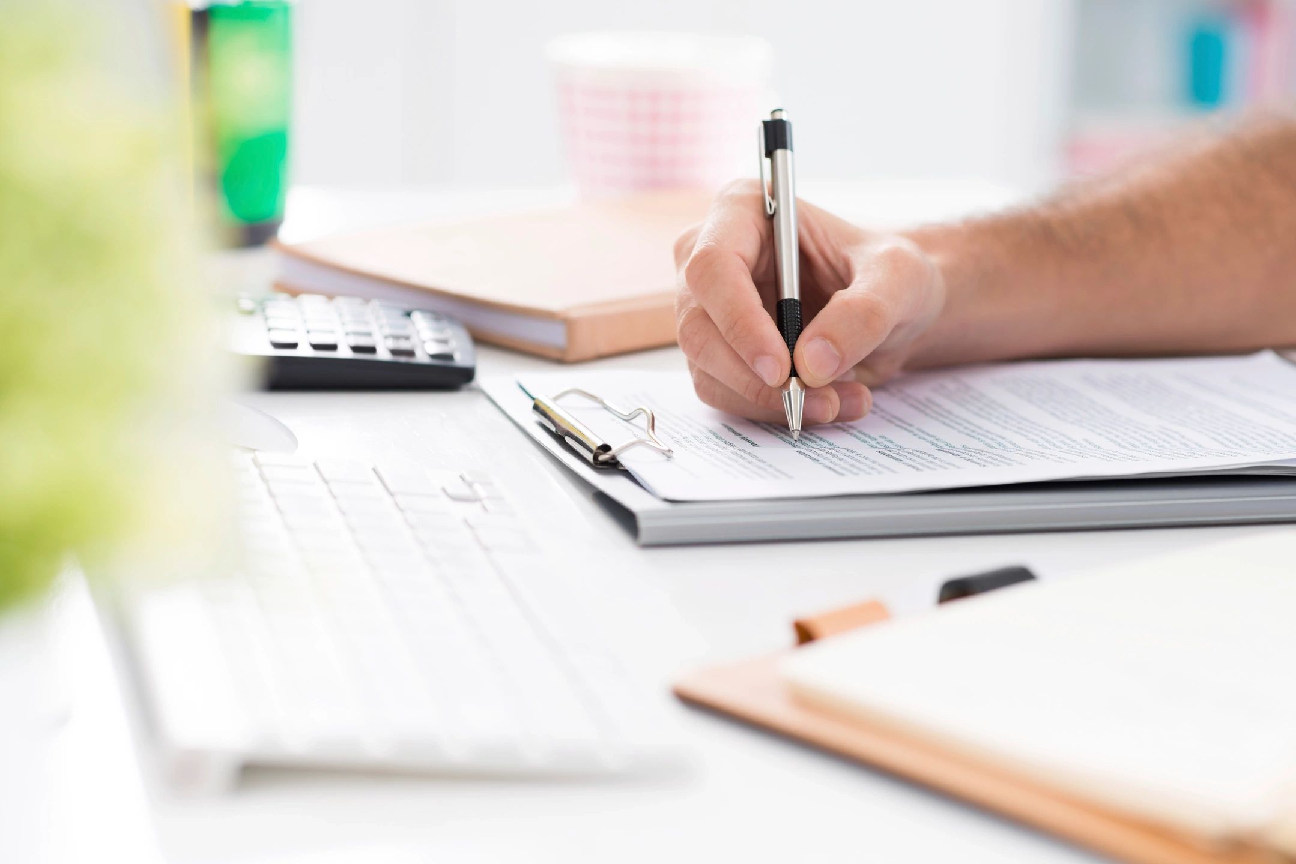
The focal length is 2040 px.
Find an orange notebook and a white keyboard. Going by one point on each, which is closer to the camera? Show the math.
Orange notebook: pixel (521, 272), depth ≈ 98.6 cm
White keyboard: pixel (388, 638), depth ≈ 58.8 cm
Depths: 58.8 < 98.6
Answer: white keyboard
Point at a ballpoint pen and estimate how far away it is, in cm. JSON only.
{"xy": [784, 248], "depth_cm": 81.7}
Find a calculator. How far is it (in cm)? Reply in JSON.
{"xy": [350, 345], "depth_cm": 86.9}
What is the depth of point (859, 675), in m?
0.567
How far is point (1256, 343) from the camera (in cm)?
95.5
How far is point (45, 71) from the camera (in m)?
0.373
